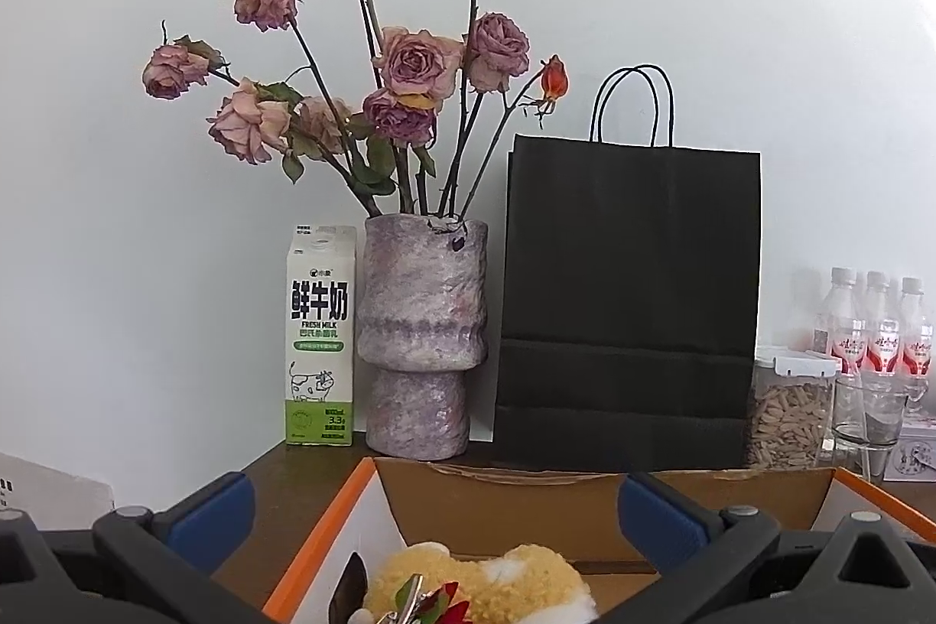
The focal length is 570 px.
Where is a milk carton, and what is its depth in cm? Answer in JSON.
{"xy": [320, 305], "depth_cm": 57.9}
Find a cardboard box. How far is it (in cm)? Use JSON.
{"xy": [393, 505], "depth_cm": 35.2}
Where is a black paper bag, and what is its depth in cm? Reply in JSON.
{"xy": [631, 246], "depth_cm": 52.0}
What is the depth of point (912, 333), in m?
0.53
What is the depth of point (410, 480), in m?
0.35
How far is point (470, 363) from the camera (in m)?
0.56
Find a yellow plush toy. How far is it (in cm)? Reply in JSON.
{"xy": [528, 588], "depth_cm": 22.9}
